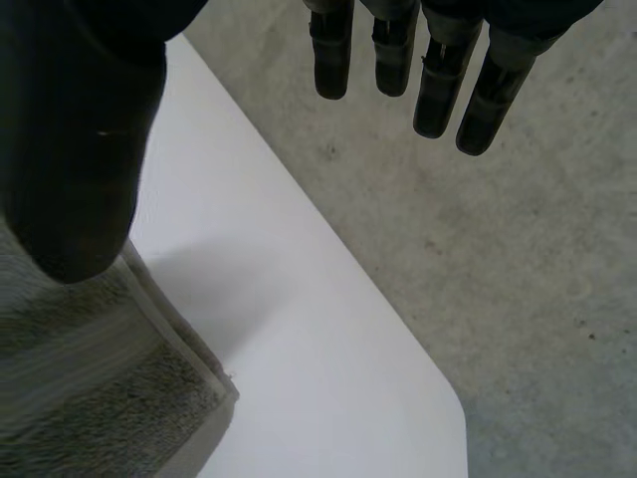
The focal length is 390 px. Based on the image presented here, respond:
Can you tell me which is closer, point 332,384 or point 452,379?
point 332,384

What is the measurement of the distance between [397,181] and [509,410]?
0.393m

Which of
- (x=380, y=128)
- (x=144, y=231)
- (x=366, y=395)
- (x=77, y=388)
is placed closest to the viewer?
(x=77, y=388)

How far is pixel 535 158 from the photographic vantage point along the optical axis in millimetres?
511

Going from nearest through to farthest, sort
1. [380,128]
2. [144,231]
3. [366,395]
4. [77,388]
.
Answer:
[77,388], [144,231], [366,395], [380,128]

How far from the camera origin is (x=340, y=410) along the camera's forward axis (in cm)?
36.5

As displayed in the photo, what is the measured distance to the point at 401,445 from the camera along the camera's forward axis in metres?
0.413

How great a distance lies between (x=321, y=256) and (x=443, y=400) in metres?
0.276

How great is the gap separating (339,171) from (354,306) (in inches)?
8.13

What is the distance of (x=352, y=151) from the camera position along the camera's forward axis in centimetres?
58.7

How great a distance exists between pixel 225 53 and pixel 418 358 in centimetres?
55.8

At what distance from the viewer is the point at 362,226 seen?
608 mm

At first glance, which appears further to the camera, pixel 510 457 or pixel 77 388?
pixel 510 457

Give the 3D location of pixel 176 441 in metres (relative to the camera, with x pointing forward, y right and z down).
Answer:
(0.225, -0.080, 0.119)

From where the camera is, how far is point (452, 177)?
0.550 metres

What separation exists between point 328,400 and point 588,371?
422mm

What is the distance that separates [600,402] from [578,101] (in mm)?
419

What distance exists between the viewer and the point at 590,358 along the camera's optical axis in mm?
544

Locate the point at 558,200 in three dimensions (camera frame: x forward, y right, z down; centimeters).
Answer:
(51.4, 32.2, -4.6)

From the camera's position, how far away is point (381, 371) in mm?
472

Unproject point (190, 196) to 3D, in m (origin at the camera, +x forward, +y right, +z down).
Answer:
(0.377, -0.120, -0.038)

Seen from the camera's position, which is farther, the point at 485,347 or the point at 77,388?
the point at 485,347

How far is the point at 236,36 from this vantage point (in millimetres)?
605
